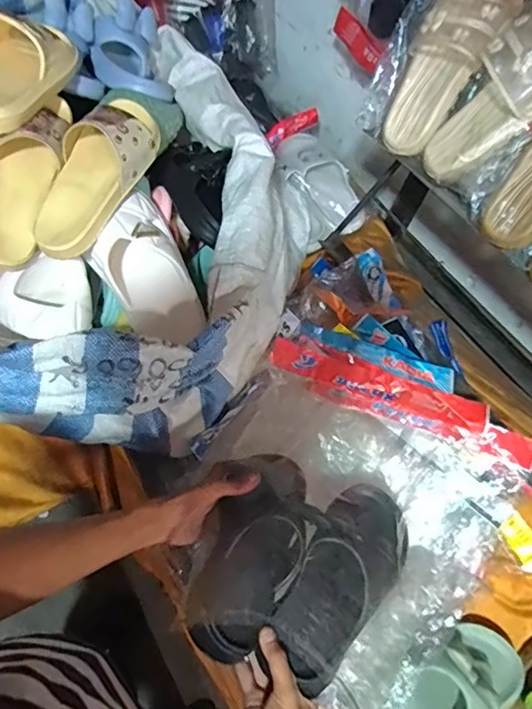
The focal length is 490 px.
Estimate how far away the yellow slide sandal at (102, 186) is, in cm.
58.2
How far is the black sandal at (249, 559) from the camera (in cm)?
55.8
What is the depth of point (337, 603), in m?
0.513
